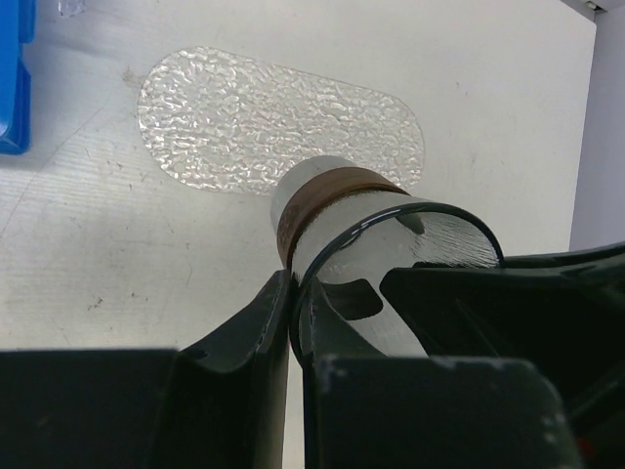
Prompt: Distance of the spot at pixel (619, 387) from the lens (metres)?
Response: 0.104 m

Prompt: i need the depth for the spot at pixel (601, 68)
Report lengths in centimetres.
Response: 60.1 cm

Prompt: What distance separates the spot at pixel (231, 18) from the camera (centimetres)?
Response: 32.4 cm

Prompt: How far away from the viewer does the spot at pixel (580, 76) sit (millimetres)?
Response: 565 mm

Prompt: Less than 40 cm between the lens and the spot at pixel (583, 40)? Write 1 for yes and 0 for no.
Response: 0

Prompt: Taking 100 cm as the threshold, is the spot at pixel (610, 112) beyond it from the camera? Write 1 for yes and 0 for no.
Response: 0

